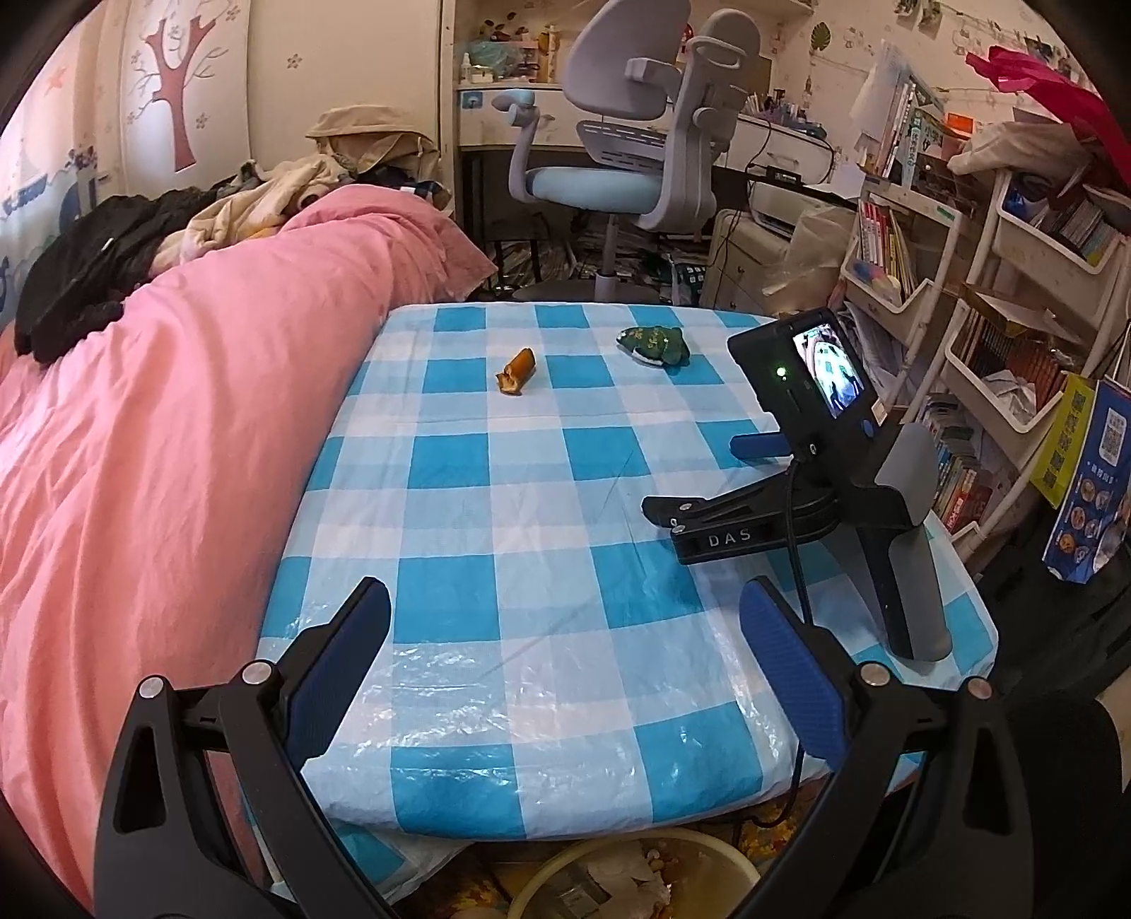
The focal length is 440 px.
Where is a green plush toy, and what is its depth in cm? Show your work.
Pixel: (654, 345)
Opposite edges: (619, 347), (688, 347)
Size in the image = 688 - 619 = 69 px
Actual size ≈ 6.9 cm
Distance from the camera = focal length · actual size / size in the image = 440 · 6.9 / 69 = 44.0 cm
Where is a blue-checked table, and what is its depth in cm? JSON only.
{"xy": [495, 538], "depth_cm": 25.7}
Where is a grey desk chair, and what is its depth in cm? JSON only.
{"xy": [637, 142], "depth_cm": 64.6}
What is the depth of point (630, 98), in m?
0.562
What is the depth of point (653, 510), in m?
0.266
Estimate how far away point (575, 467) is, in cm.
30.7
